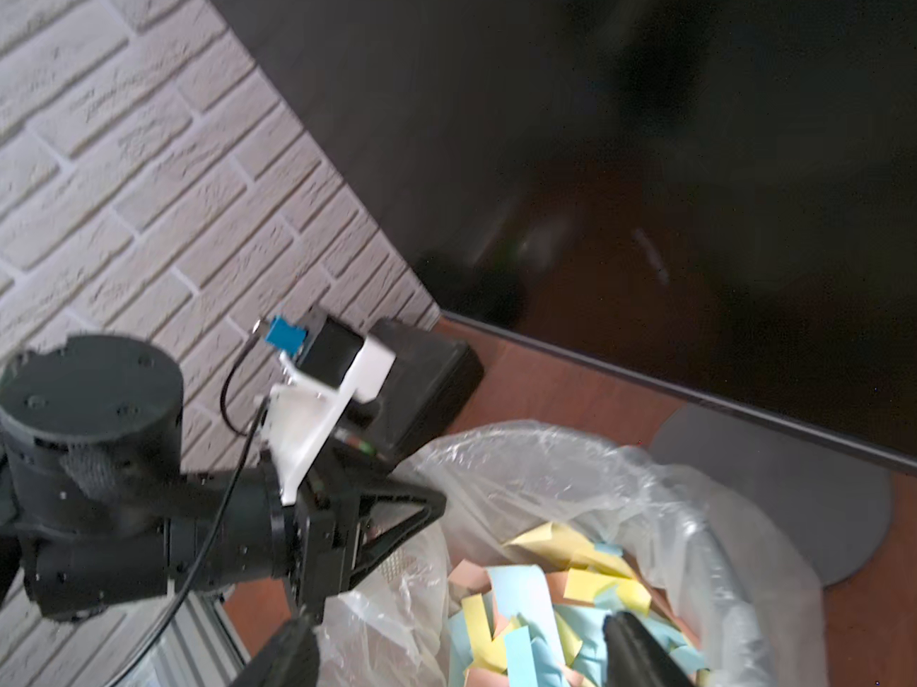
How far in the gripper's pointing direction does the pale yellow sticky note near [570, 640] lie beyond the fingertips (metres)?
0.150
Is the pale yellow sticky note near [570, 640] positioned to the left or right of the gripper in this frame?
right
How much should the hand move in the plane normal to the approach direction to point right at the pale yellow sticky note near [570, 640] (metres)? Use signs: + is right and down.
[0.072, 0.206]
